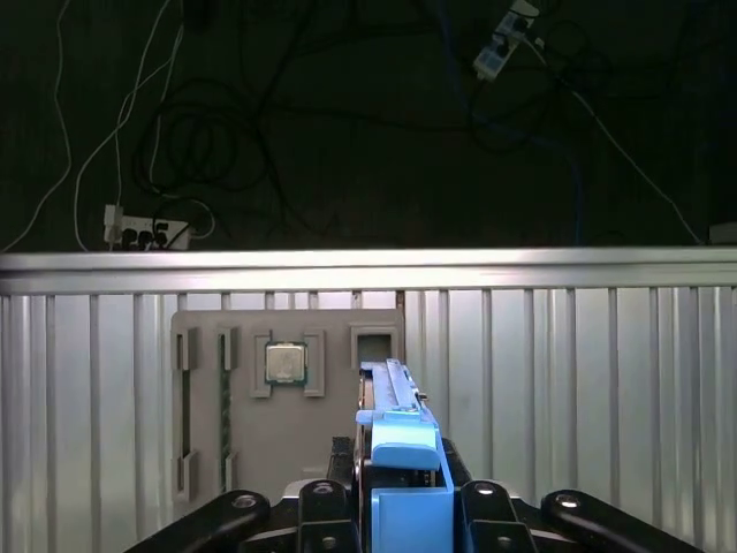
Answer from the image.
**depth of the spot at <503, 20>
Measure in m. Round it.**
about 1.25 meters

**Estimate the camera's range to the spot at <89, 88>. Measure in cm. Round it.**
about 124 centimeters

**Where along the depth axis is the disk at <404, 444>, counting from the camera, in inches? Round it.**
about 5 inches

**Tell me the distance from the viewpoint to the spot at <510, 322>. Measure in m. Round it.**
about 0.42 meters

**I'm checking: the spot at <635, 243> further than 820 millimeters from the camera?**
yes

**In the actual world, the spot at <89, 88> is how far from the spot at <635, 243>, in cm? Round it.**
about 158 centimeters

